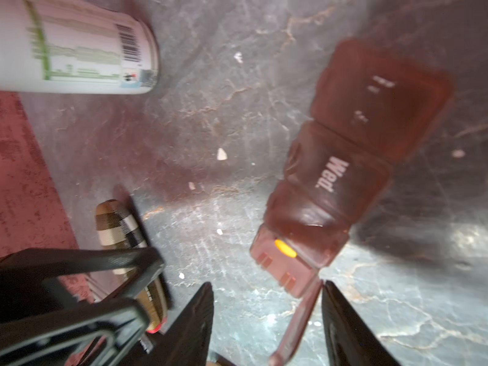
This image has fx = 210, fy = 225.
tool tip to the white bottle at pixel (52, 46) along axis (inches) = 3
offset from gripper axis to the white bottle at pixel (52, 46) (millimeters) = left 117 / up 97
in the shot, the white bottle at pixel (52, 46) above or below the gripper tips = above
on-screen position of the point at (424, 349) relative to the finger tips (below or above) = below
